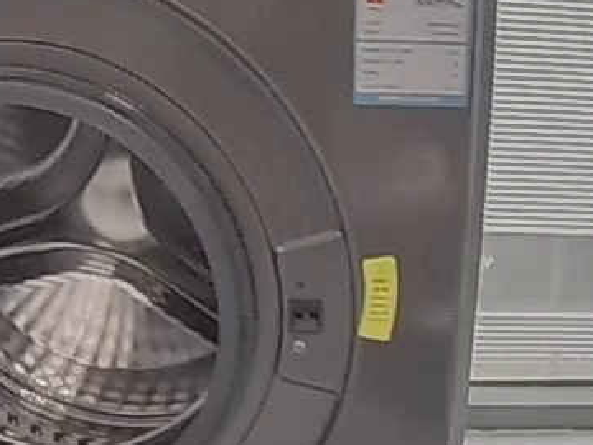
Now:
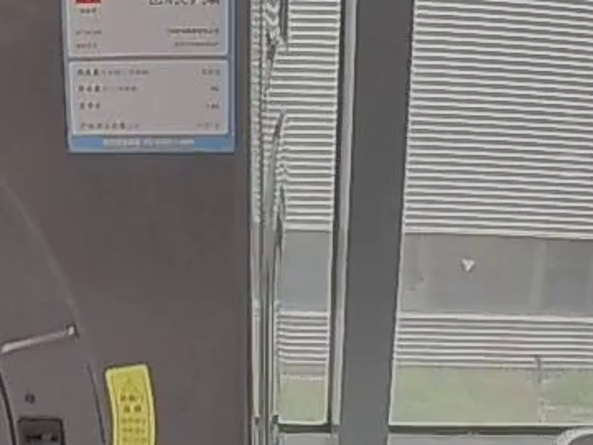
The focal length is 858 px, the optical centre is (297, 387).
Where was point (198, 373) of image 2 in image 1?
[431, 265]
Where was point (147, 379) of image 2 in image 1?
[394, 267]
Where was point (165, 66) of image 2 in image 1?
[423, 47]
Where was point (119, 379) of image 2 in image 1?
[373, 267]
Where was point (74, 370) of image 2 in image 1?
[337, 263]
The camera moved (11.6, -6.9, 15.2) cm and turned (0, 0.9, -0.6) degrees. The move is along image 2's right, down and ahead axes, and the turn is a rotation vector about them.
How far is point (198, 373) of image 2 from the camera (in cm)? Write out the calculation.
Match in image 1: (431, 265)
Lens distortion: small
Corrected for the turn = (431, 265) rotated by (0, -0.9, 0.6) degrees = (418, 267)
Parallax in x = 418 - 198 = 220 px
Pixels from centre = 418 - 297 = 121 px
Depth = (focal length × move right - pixels from centre × move ahead) / parallax = (858 × 11.6 - 121 × 15.2) / 220 = (9952.8 - 1839.2) / 220 = 8113.6 / 220 = 36.9 cm
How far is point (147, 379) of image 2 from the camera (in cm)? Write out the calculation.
Match in image 1: (394, 267)
Lens distortion: small
Corrected for the turn = (394, 267) rotated by (0, -0.9, 0.6) degrees = (382, 268)
Parallax in x = 382 - 147 = 235 px
Pixels from centre = 382 - 297 = 85 px
Depth = (focal length × move right - pixels from centre × move ahead) / parallax = (858 × 11.6 - 85 × 15.2) / 235 = (9952.8 - 1292) / 235 = 8660.8 / 235 = 36.9 cm
